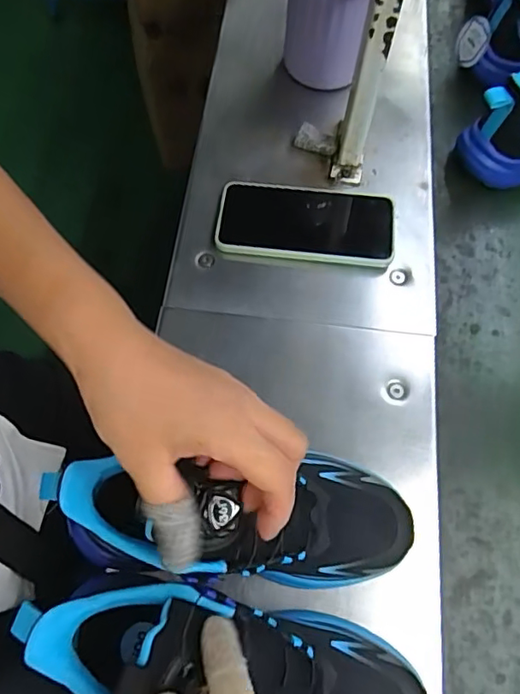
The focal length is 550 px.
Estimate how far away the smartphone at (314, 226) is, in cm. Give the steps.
Edges: (217, 216), (393, 234)
Real size across the view ≈ 16.6 cm
Apparent size = √((393 − 217)² + (234 − 216)²) = 177 px
Depth = focal length × real size / apparent size = 550 × 16.6 / 177 = 51.6 cm
